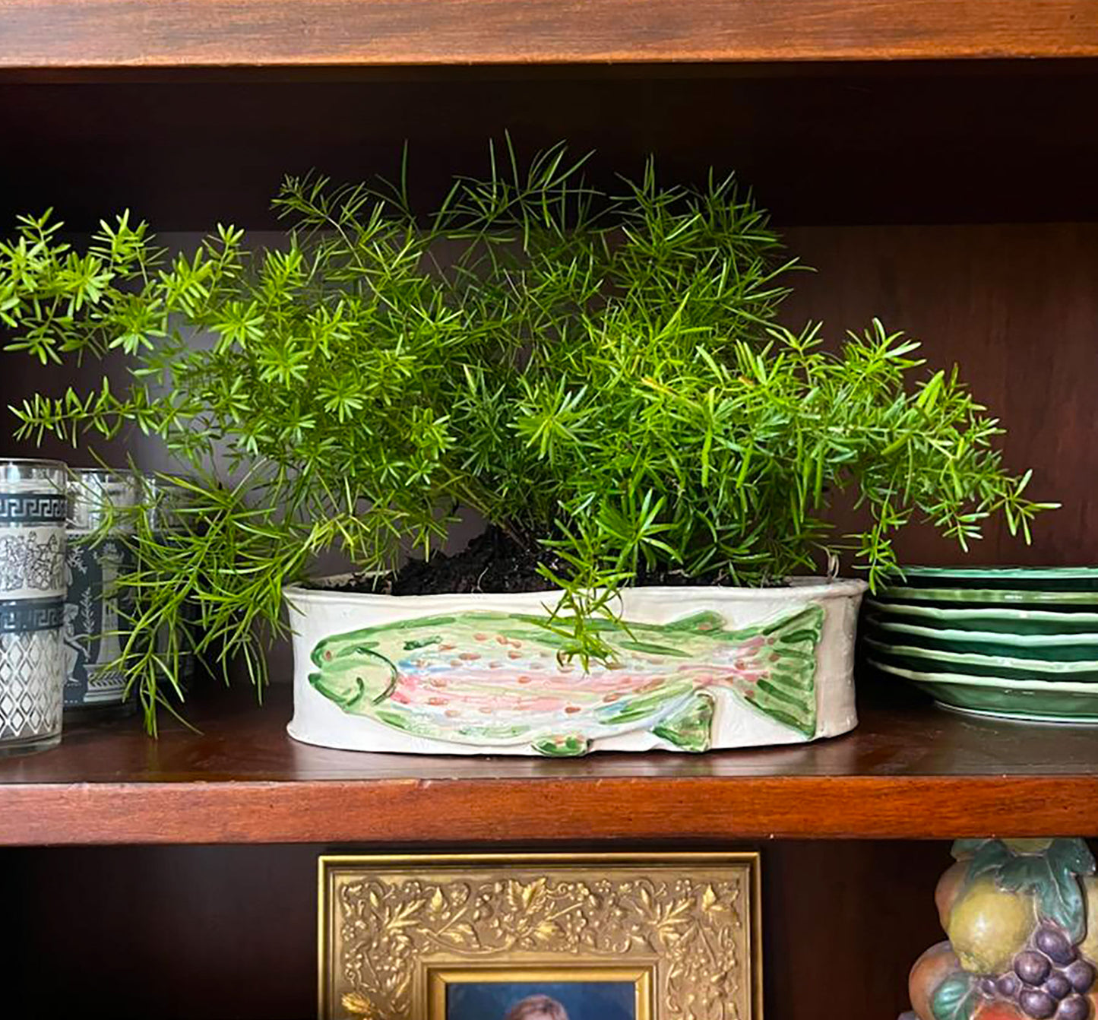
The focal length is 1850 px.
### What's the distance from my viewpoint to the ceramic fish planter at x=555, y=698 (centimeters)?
Roughly 93.0 cm

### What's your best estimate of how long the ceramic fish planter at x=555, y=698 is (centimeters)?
Roughly 28.0 cm

